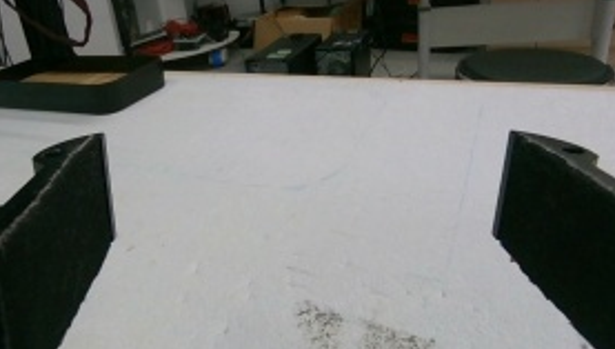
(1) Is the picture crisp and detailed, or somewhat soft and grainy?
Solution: The picture is somewhat soft and grainy.
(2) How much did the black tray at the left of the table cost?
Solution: The photo can't show what the tray cost.
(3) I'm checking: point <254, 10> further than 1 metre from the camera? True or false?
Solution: True
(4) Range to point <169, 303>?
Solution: It's 0.203 metres away.
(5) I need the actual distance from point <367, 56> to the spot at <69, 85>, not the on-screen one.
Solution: approx 1.676 metres
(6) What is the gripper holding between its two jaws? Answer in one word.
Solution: Nothing
